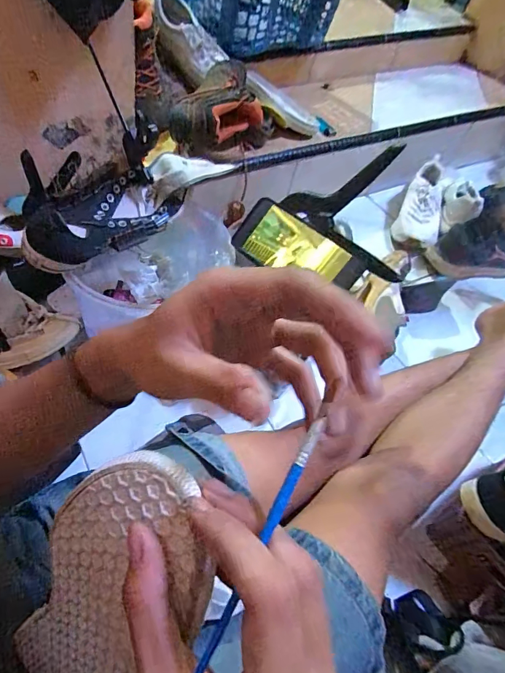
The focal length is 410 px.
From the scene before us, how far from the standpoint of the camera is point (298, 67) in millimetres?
1137

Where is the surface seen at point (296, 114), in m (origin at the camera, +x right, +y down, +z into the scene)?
(0.077, -0.492, 0.967)

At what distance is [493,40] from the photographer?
1502mm

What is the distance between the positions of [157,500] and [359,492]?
38.5 centimetres

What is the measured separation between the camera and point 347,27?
1.175 m

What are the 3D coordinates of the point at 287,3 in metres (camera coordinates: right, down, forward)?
(0.054, -0.717, 0.942)

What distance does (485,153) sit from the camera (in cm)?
134.4

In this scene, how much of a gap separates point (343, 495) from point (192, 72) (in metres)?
0.912

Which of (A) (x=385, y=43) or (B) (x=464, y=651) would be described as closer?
(B) (x=464, y=651)

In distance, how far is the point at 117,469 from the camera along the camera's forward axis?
0.180m

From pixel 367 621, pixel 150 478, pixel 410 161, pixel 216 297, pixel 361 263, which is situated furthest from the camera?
pixel 410 161

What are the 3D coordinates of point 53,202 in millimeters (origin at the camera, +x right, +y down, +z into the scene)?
(-263, -172, 494)

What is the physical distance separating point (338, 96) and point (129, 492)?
3.991ft

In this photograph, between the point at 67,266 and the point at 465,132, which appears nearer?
the point at 67,266

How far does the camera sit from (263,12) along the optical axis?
931 mm

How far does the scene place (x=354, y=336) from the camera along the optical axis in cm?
17.1

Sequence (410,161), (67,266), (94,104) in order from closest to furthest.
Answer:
1. (67,266)
2. (94,104)
3. (410,161)

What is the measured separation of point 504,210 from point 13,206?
988 mm

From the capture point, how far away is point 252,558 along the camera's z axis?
14.8 centimetres

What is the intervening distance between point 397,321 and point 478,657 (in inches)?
19.36

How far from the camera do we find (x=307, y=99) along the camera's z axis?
1.120 meters

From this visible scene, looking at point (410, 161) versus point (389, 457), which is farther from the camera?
point (410, 161)

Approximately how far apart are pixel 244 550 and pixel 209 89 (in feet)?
2.764
